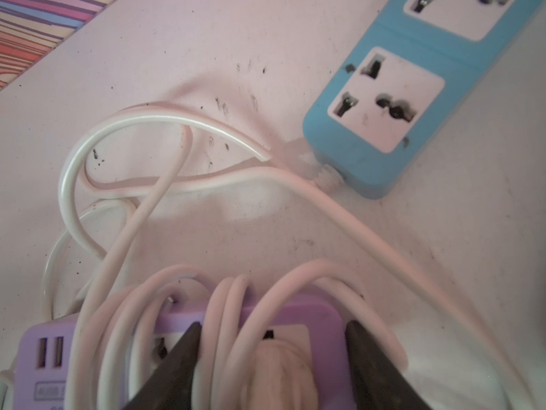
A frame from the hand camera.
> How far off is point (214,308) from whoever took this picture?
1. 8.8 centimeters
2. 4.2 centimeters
1
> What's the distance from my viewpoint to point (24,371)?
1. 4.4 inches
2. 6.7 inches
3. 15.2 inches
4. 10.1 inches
1
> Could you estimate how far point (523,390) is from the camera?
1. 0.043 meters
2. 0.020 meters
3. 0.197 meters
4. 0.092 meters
4
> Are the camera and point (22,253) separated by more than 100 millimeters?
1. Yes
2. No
1
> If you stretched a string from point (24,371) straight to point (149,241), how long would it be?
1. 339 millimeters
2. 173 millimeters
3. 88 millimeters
3
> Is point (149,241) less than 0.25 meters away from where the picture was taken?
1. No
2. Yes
2
